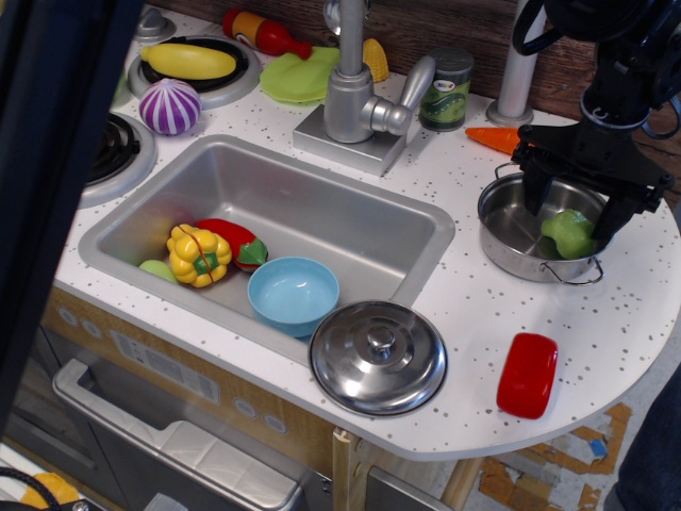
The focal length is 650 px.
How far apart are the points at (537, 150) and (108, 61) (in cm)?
35.9
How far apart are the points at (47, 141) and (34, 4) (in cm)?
2.8
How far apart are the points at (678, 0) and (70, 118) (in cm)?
28.9
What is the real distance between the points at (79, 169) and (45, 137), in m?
0.012
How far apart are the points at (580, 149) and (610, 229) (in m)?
0.070
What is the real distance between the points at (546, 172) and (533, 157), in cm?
1.4
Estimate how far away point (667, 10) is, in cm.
30.8
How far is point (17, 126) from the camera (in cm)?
13.6
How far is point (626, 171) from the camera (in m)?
0.419
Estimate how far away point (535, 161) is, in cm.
44.7
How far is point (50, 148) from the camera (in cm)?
14.4
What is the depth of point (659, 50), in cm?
33.4
